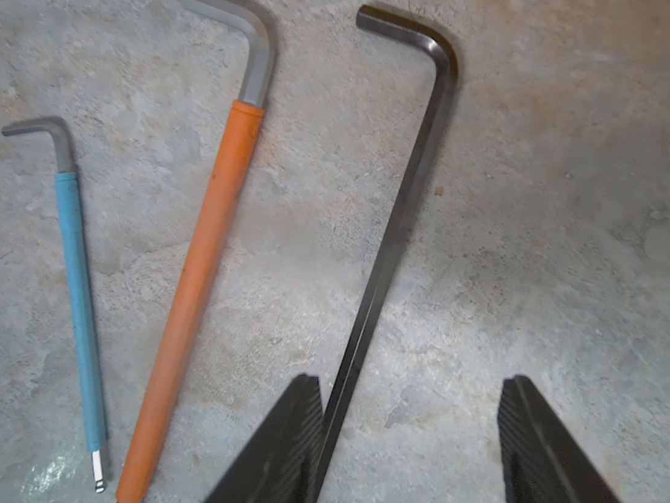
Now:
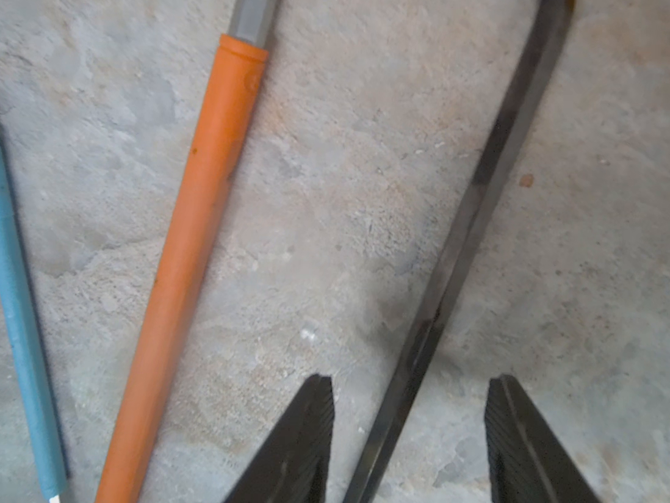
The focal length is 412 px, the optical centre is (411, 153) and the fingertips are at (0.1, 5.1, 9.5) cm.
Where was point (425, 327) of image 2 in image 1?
[373, 299]
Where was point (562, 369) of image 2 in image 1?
[473, 327]
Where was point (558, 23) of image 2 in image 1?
[447, 87]
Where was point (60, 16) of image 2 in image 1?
[125, 91]
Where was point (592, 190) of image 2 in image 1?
[483, 195]
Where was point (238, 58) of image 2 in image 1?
[245, 115]
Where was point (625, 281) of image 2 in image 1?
[510, 259]
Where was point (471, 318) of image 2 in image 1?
[407, 291]
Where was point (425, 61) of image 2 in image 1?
[368, 113]
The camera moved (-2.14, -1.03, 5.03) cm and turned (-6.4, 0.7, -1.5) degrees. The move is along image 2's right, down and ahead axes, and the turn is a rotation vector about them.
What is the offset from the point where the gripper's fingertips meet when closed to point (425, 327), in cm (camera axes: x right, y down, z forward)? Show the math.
Match in image 1: (373, 299)
Lens distortion: small
Corrected for the turn = (373, 299) rotated by (6.4, -0.7, 1.5) degrees = (366, 248)
Parallax in y = 248 - 327 = -79 px
Pixels from centre = 248 - 153 = 95 px
Depth = (focal length * move down - pixels from centre * move ahead) / parallax = (412 * (-1.03) - 95 * 5.03) / (-79) = (-424.36 - 477.85) / (-79) = -902.21 / (-79) = 11.4 cm
Right of the camera ≈ 0.4 cm
Down from the camera ≈ 4.5 cm
Offset = (right, down, depth) - fingertips = (0.4, 4.5, 11.4) - (0.1, 5.1, 9.5) = (0.3, -0.6, 1.9) cm
Would the fingertips close on that exact spot? no
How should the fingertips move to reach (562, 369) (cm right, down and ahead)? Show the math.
Match in image 1: (473, 327)
Lens distortion: small
Corrected for the turn = (473, 327) rotated by (6.4, -0.7, 1.5) degrees = (462, 276)
Parallax in x = 462 - 562 = -100 px
Pixels from centre = 462 - 411 = 51 px
Depth = (focal length * move right - pixels from centre * move ahead) / parallax = (412 * (-2.14) - 51 * 5.03) / (-100) = (-881.68 - 256.53) / (-100) = -1138.21 / (-100) = 11.4 cm
Right of the camera ≈ 4.2 cm
Down from the camera ≈ 5.6 cm
Offset = (right, down, depth) - fingertips = (4.2, 5.6, 11.4) - (0.1, 5.1, 9.5) = (4.1, 0.5, 1.9) cm
Would the fingertips close on that exact spot? maybe
